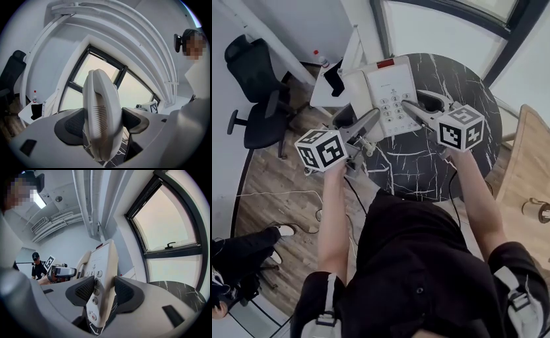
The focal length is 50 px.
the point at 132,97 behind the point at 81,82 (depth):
28 cm.
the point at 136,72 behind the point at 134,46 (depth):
41 cm.
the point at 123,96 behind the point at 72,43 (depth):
62 cm.
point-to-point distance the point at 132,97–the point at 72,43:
176 cm.
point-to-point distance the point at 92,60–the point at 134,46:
87 cm.
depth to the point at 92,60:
98 cm.
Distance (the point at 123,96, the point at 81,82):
103 cm.
